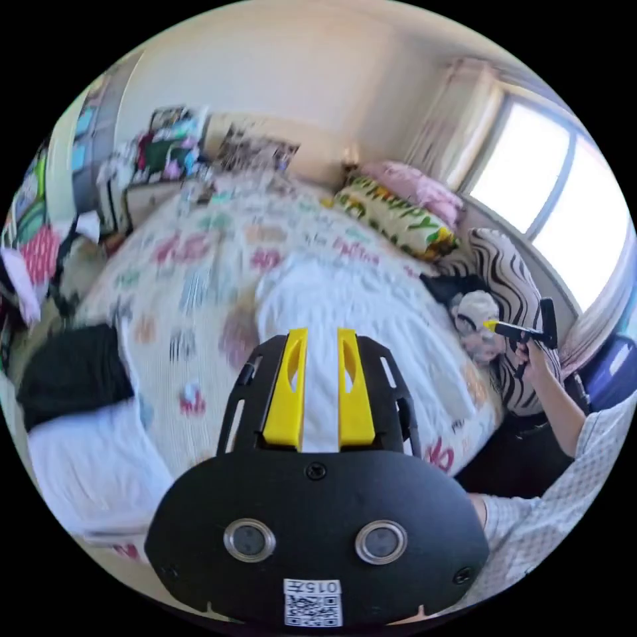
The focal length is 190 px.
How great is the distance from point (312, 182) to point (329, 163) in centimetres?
24.4

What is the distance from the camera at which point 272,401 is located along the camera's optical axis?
2.89 inches

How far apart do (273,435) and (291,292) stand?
0.406 m

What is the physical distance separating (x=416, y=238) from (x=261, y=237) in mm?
793

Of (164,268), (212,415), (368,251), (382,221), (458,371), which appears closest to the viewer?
(212,415)

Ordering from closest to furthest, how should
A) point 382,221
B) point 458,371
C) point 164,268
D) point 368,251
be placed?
point 164,268, point 458,371, point 368,251, point 382,221

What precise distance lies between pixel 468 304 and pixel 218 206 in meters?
1.148

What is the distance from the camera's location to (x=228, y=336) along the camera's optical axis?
0.324 meters

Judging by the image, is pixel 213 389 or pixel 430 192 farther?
pixel 430 192

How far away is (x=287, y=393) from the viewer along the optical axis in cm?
7.7

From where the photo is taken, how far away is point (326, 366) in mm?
350

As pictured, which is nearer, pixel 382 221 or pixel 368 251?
pixel 368 251

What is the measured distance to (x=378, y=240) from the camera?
0.900 m

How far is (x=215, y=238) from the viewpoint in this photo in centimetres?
49.7

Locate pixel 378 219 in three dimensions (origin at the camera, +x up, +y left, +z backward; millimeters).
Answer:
(648, -353, -1005)

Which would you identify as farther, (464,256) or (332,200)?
(332,200)

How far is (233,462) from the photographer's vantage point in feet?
0.151

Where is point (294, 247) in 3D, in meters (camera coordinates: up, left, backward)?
(0.258, 0.088, -0.583)

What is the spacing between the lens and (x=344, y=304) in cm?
47.3

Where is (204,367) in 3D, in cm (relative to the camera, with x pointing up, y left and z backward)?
(-7.0, 19.6, -27.3)

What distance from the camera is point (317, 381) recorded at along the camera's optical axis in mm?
326

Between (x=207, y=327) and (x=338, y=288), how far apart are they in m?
0.341

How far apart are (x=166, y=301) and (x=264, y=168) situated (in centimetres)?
133.2
